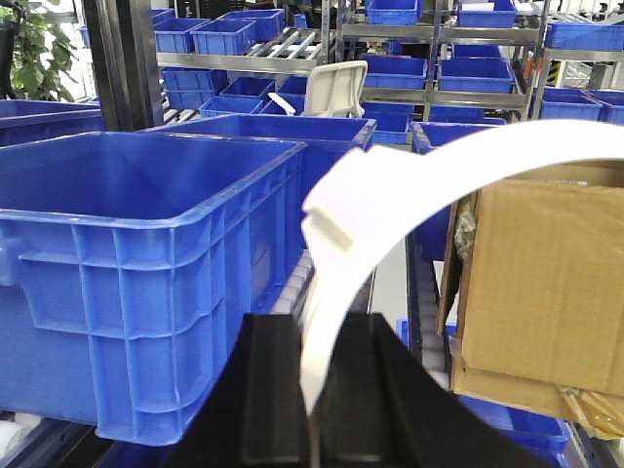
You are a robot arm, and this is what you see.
<question>What distance is there between the spot at (x=524, y=137) and the spot at (x=70, y=377)?
a: 262 cm
b: 35 cm
c: 68 cm
d: 133 cm</question>
<answer>b</answer>
<question>So how far is the spot at (x=495, y=268) from the cardboard box seen at (x=546, y=283)?
a: 7 cm
b: 4 cm</question>
<answer>b</answer>
<question>i need the depth for the white pipe seen at (x=390, y=186)
a: 22 cm
b: 10 cm
c: 15 cm
d: 7 cm</question>
<answer>b</answer>
<question>Check the photo: how much farther is the cardboard box seen at (x=546, y=283) than the spot at (x=513, y=167)?
a: 26 cm
b: 15 cm</question>
<answer>a</answer>
<question>Give me the direct distance from the spot at (x=124, y=295) to the white pipe seen at (x=390, y=186).
a: 16 cm
b: 25 cm</question>
<answer>b</answer>
<question>How long would a straight line from the spot at (x=513, y=167) to the spot at (x=263, y=194) be?
a: 25 cm
b: 39 cm</question>
<answer>b</answer>
<question>how much further back is the spot at (x=247, y=256) compared to the spot at (x=524, y=137)
a: 65 cm
b: 33 cm
c: 8 cm
d: 16 cm</question>
<answer>b</answer>
<question>Compute the depth of the spot at (x=124, y=295) in camera coordinates.
a: 21 cm
b: 30 cm</question>
<answer>b</answer>
